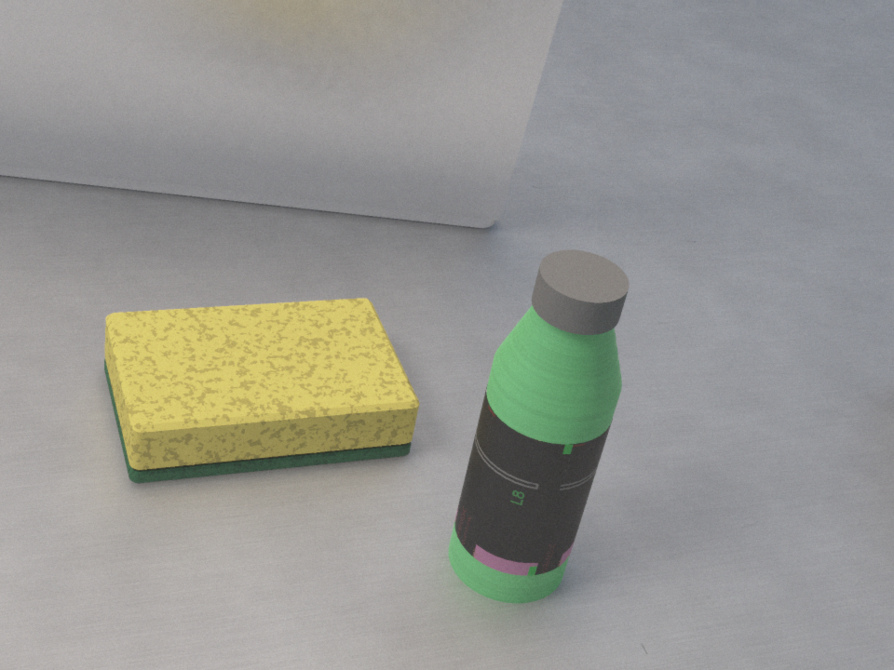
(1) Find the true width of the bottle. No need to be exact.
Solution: 0.04 m
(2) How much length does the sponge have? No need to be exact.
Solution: 0.12 m
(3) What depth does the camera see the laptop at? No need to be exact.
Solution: 0.65 m
